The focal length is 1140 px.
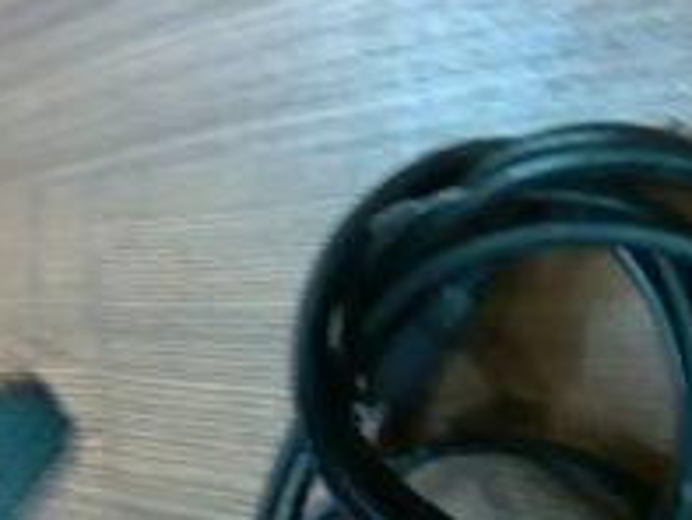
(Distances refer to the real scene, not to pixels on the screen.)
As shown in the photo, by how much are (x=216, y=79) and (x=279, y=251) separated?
2.06 inches

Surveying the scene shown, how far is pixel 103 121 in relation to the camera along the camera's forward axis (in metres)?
0.360

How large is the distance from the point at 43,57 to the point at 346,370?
0.187 metres

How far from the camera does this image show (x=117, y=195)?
0.357 meters

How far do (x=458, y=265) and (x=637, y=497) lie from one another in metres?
0.059

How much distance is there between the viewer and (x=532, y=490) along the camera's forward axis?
0.801 feet

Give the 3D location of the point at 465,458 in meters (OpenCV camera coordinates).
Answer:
(0.028, 0.046, 0.257)

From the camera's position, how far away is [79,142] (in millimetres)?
370

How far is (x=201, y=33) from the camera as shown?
1.065 ft

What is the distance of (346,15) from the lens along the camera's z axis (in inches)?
11.21

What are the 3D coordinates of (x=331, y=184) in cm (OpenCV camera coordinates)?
(-0.3, -1.8, 28.8)

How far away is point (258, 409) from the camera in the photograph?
31.1cm

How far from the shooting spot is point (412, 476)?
269 mm

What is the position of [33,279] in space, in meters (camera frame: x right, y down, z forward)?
(-0.104, 0.008, 0.393)

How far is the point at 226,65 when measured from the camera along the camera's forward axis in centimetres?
31.7

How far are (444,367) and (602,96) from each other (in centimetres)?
7.1
